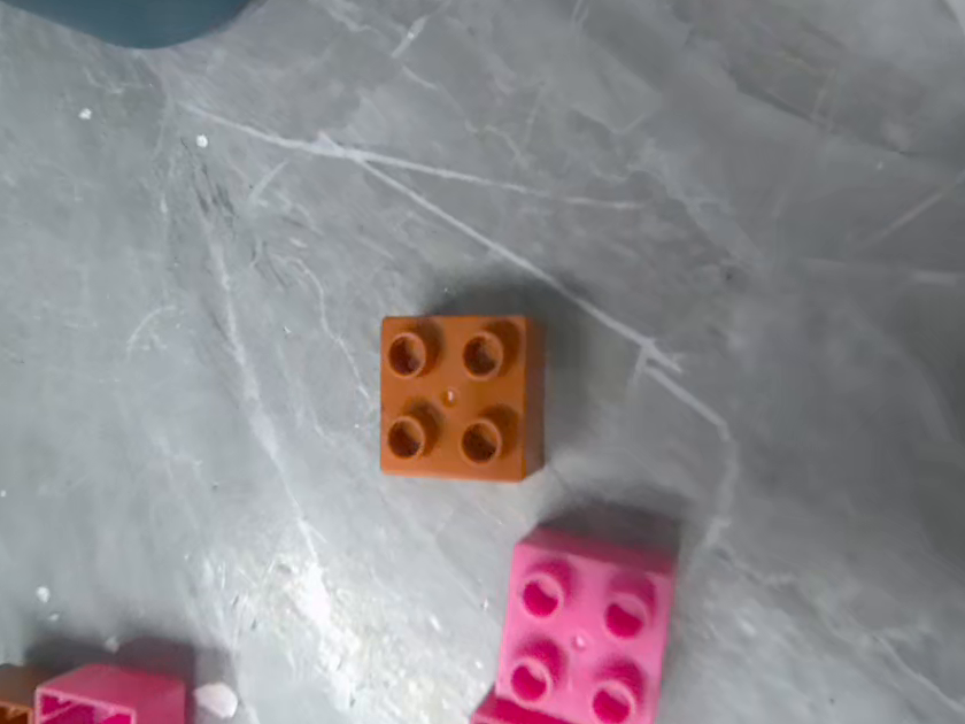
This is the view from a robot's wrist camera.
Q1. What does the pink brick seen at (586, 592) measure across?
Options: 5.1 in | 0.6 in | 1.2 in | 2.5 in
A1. 1.2 in

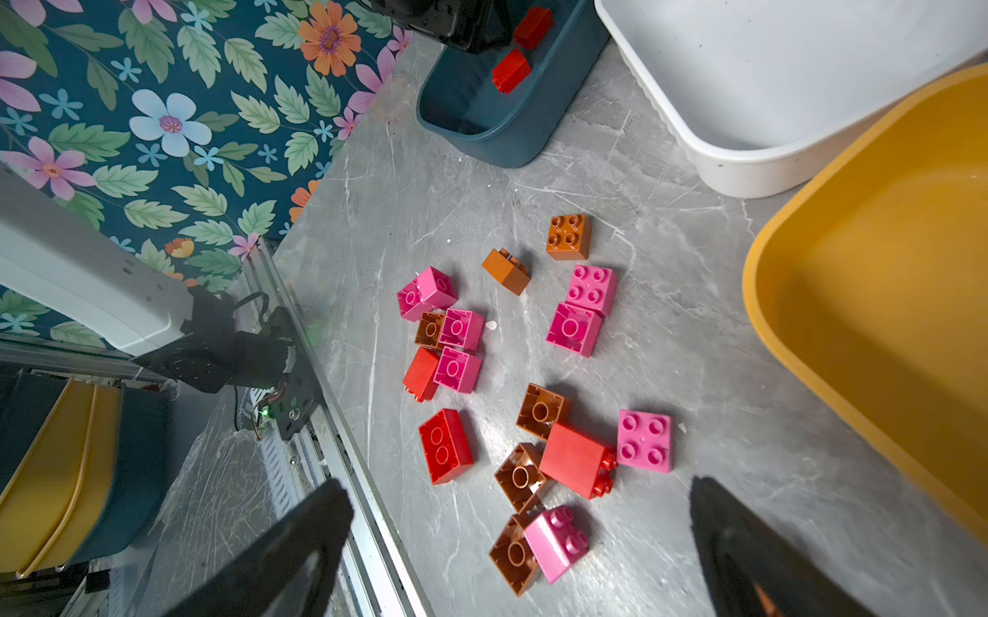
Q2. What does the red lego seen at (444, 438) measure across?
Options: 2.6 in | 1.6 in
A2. 1.6 in

